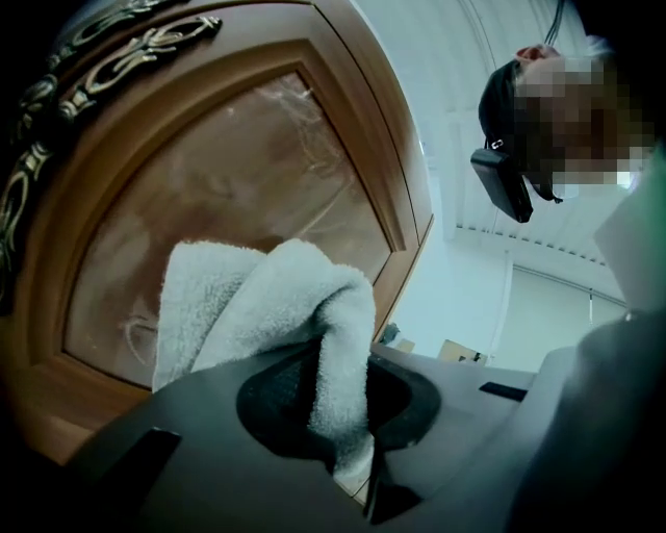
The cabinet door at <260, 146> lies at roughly 5.2 centimeters from the camera.
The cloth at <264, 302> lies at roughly 5.9 centimeters from the camera.
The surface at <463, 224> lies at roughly 208.7 centimeters from the camera.
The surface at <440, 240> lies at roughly 226.4 centimeters from the camera.
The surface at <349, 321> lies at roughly 6.5 centimeters from the camera.
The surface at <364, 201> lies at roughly 10.3 centimeters from the camera.
